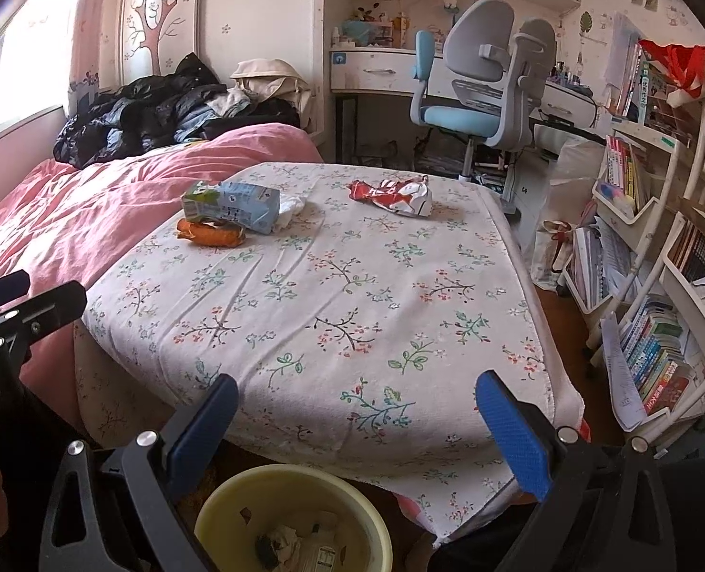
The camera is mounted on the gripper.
- I'd like the distance from the camera to the yellow bin at column 292, row 530. I need it in centimetres.
- Roughly 35 centimeters from the viewpoint.
- Distance of the surface at column 322, row 222 from the lens in centimetres?
- Approximately 37 centimeters.
- Checking: how far is the surface at column 240, row 188 from the yellow bin at column 292, row 530 in centimetres?
- 52 centimeters or so.
